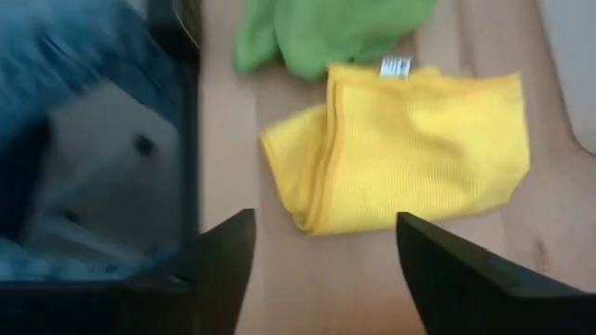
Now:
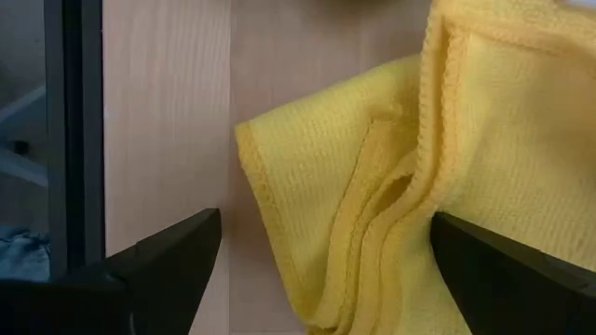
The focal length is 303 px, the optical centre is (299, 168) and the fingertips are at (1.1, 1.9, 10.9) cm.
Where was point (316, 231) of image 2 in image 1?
[294, 176]
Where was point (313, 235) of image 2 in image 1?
[293, 177]
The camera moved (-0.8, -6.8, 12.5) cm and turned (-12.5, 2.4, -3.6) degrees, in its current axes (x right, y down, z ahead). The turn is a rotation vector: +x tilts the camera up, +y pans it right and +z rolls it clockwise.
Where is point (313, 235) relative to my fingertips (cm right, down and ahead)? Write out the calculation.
Match in image 1: (293, 177)
Lens distortion: small
Without the rotation = (293, 177) rotated by (12.5, -2.4, 3.6) degrees = (282, 109)
Shift in y = 109 − 235 = -126 px
Pixels from centre = 109 − 168 = -59 px
Depth = (focal length × move down − pixels from centre × move ahead) ÷ shift = (303 × (-6.8) − (-59) × 12.5) ÷ (-126) = (-2060.4 − (-737.5)) ÷ (-126) = -1322.9 ÷ (-126) = 10.5 cm
Right of the camera = (x − centre x) × depth ÷ focal length = (313 − 299) × 10.5 ÷ 303 = 0.5 cm
Down from the camera = (y − centre y) × depth ÷ focal length = (235 − 168) × 10.5 ÷ 303 = 2.3 cm
Offset = (right, down, depth) − fingertips = (0.5, 2.3, 10.5) − (1.1, 1.9, 10.9) = (-0.6, 0.4, -0.4) cm
Is that point where the fingertips would close? yes
